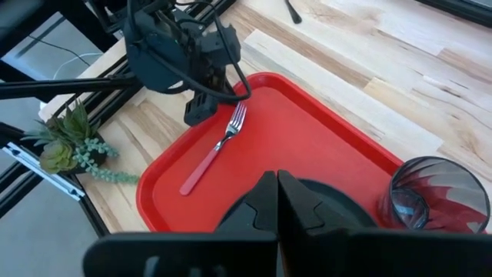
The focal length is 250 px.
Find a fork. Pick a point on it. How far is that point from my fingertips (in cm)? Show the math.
Where the fingertips would meet: at (274, 181), depth ~ 10.9 cm
Fork: at (234, 125), depth ~ 47.0 cm
Ahead = object depth - fingertip depth = 47.0 - 10.9 = 36.1 cm
Right of the fingertips ~ -4.0 cm
Down from the fingertips ~ -4.4 cm
Total distance = sqrt(ahead**2 + right**2 + down**2) = sqrt(36.1**2 + (-4.0)**2 + (-4.4)**2) = 36.6 cm
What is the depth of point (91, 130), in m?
0.469
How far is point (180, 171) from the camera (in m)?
0.465
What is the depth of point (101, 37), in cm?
89.0
